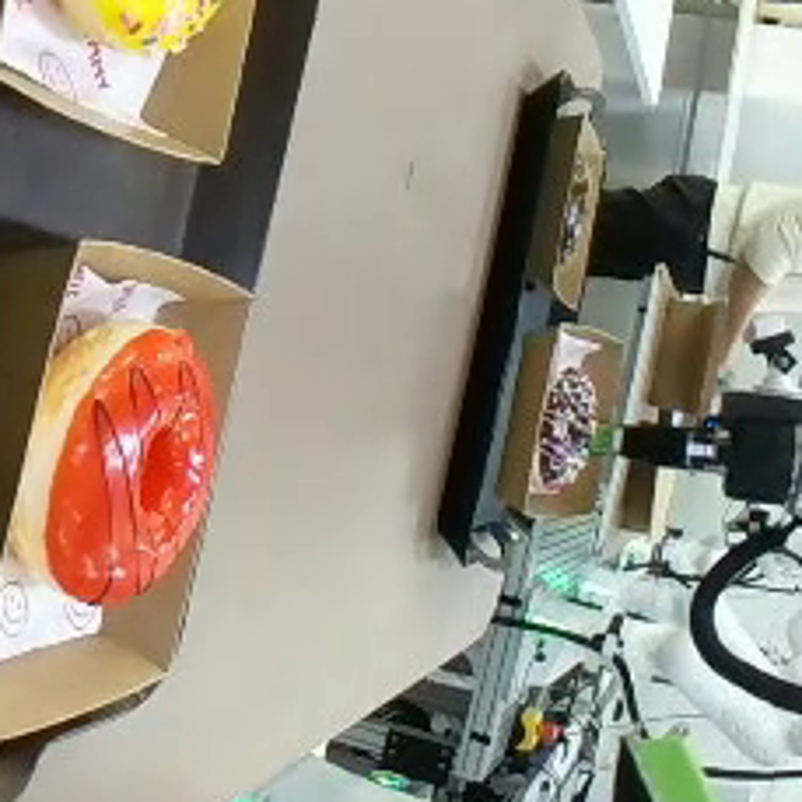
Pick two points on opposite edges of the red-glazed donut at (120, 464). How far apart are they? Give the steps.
Physical size ≈ 9.0 cm
Edge pixels: (92, 601), (147, 327)
Size in the image = √((147 - 92)² + (601 - 327)²) = 279 px
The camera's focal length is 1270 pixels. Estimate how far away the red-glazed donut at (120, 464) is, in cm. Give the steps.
Distance from the camera = focal length · physical size / size in the image = 1270 · 9.0 / 279 = 41.0 cm
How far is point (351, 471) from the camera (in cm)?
75.1
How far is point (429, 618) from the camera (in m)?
1.030
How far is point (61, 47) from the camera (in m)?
0.357
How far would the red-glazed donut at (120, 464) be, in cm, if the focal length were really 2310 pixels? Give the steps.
Distance from the camera = focal length · physical size / size in the image = 2310 · 9.0 / 279 = 74.5 cm
